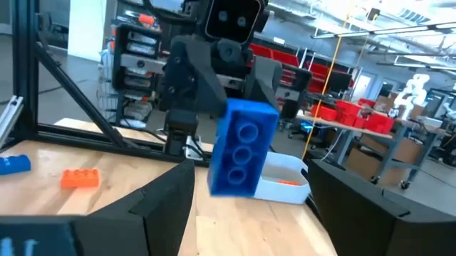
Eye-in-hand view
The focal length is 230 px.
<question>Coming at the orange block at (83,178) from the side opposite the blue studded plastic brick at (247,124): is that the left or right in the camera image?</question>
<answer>left</answer>
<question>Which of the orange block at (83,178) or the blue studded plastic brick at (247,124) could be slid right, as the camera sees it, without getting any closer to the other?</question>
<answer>the blue studded plastic brick</answer>
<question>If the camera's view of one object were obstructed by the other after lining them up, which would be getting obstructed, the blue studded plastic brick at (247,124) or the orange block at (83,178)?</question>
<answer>the orange block</answer>
